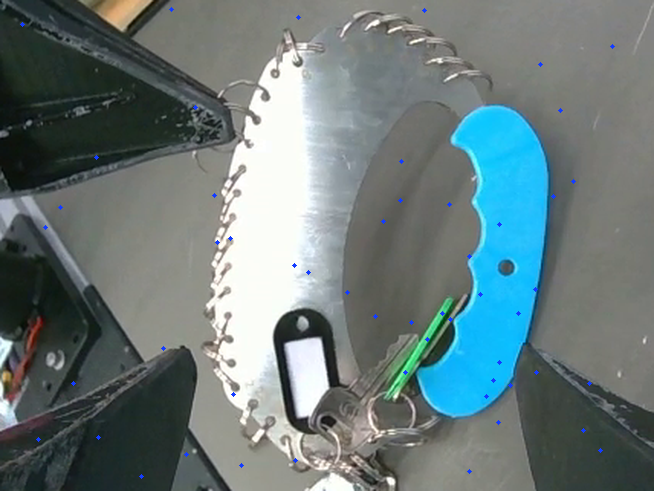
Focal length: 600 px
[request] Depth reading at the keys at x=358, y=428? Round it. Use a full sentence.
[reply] The z-distance from the camera to the keys at x=358, y=428 is 22 cm.
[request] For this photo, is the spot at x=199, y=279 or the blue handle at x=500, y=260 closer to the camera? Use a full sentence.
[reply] Weighing the spot at x=199, y=279 against the blue handle at x=500, y=260 for camera distance, the nearer is the blue handle at x=500, y=260.
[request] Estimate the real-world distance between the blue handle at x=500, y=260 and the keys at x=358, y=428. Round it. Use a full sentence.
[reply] The blue handle at x=500, y=260 and the keys at x=358, y=428 are 8 cm apart.
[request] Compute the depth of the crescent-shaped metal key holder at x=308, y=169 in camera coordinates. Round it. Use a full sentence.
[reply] Relative to the camera, the crescent-shaped metal key holder at x=308, y=169 sits at a depth of 23 cm.
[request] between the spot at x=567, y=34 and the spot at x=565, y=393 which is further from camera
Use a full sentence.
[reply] Comparing the spot at x=565, y=393 and the spot at x=567, y=34, the more distant object is the spot at x=567, y=34.
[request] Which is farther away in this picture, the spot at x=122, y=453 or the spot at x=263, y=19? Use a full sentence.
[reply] Between the spot at x=263, y=19 and the spot at x=122, y=453, the one that lies farther from the camera is the spot at x=263, y=19.
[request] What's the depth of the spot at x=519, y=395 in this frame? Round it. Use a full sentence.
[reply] The photo places the spot at x=519, y=395 at a depth of 14 cm.
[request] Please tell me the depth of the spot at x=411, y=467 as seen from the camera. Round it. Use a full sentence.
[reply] The spot at x=411, y=467 has a depth from the camera of 24 cm.
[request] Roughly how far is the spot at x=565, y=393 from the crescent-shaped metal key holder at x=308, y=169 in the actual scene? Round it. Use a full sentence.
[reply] Going straight from the spot at x=565, y=393 to the crescent-shaped metal key holder at x=308, y=169 covers 14 cm.
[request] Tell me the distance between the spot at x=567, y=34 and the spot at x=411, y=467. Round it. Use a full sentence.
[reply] The spot at x=567, y=34 and the spot at x=411, y=467 are 19 cm apart.
